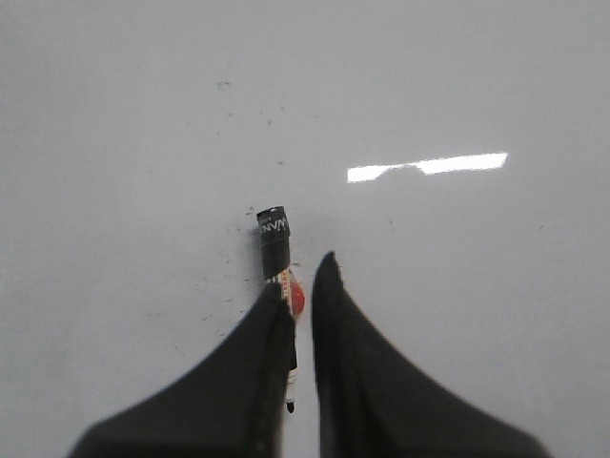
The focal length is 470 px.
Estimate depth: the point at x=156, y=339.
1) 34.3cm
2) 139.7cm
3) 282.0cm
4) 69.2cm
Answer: 1
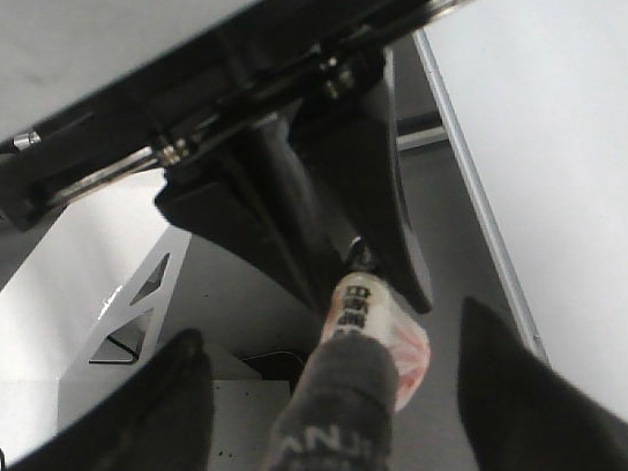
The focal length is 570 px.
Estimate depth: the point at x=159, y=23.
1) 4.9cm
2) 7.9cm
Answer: 2
